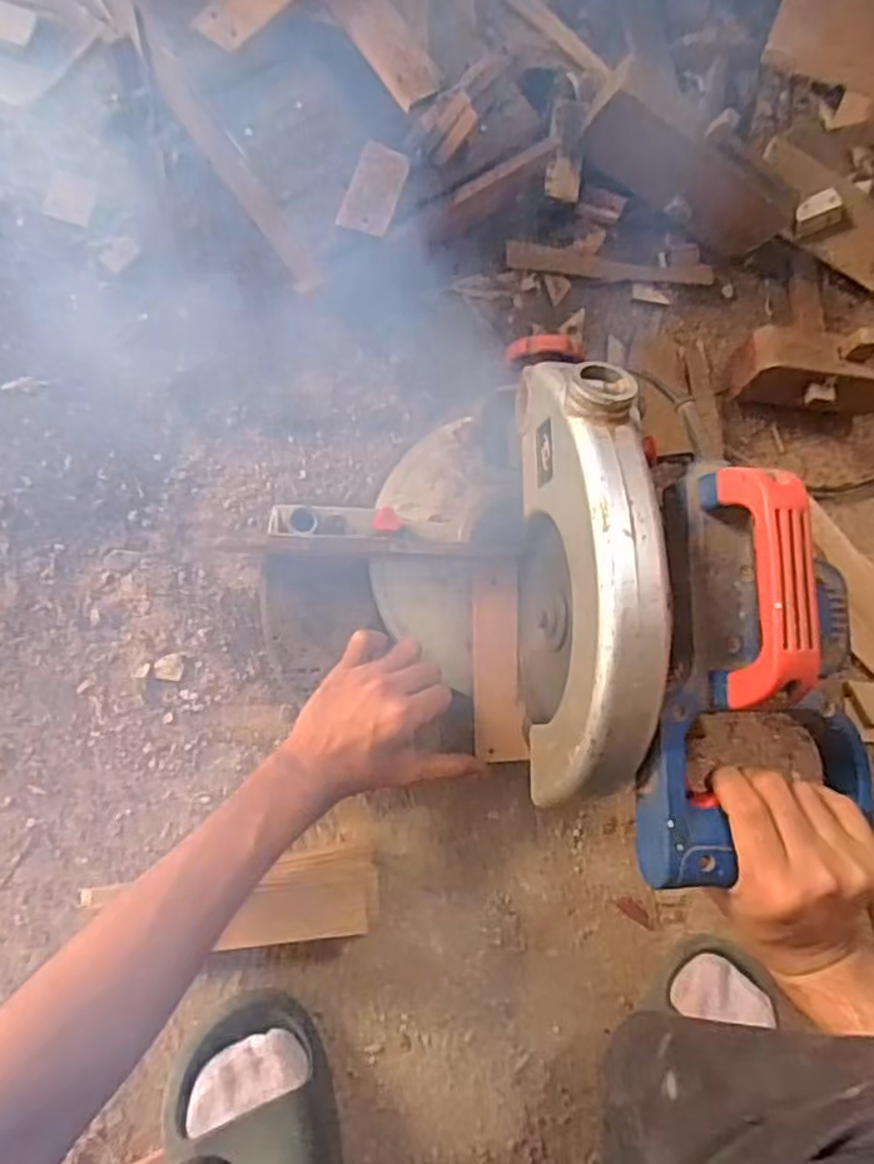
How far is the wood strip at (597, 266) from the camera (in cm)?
65.0
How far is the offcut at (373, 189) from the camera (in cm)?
52.0
